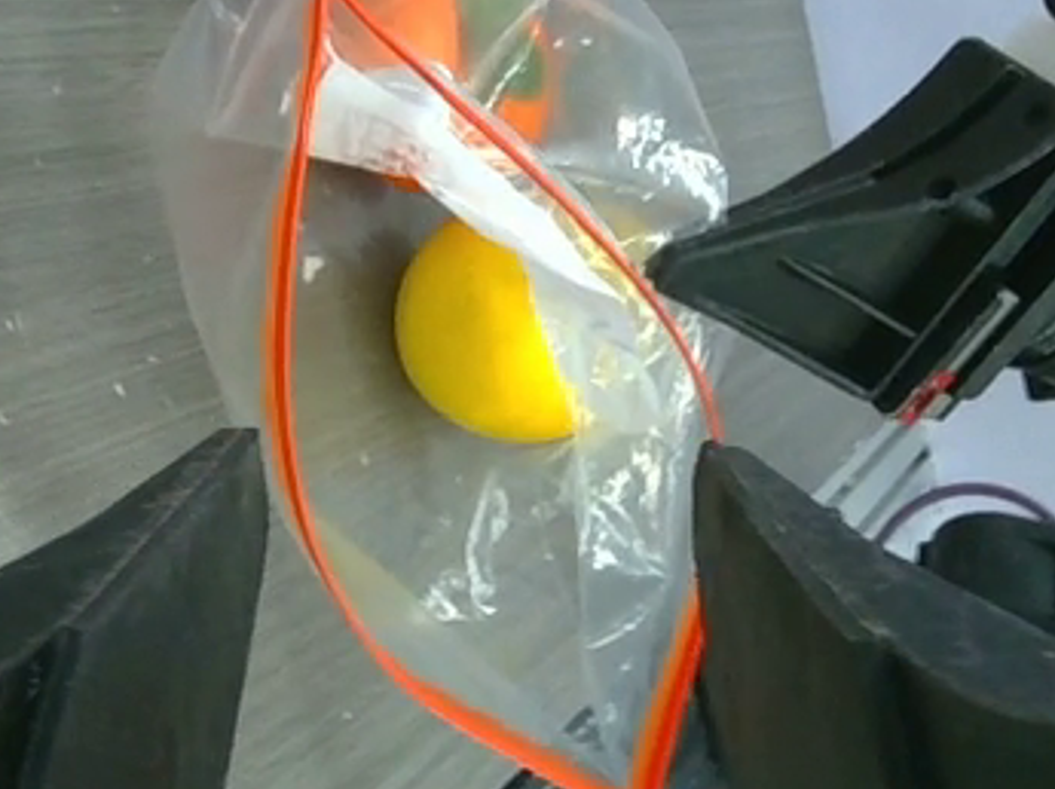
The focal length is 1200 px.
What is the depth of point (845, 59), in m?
0.82
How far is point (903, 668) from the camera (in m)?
0.08
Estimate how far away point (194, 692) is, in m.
0.11
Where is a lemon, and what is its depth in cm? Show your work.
Position in the image: (475, 353)
Edge pixels: (434, 234), (508, 441)
Apparent size = sqrt((508 - 434)**2 + (441 - 234)**2) = 220 px
Physical size ~ 7.0 cm
Depth = focal length * physical size / apparent size = 1200 * 7.0 / 220 = 38.2 cm
